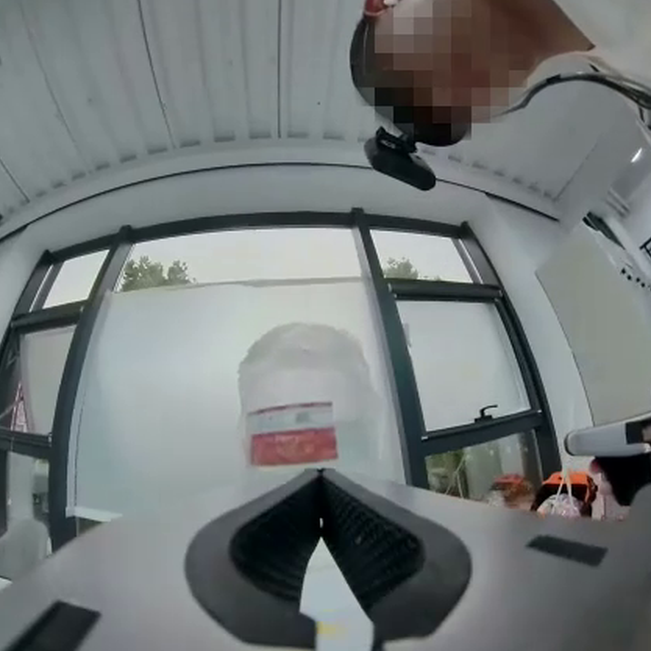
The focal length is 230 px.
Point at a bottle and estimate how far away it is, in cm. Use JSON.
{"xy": [302, 395], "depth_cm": 39.0}
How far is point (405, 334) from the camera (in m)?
1.14
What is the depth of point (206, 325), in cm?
114.9
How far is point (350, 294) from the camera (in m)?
1.26
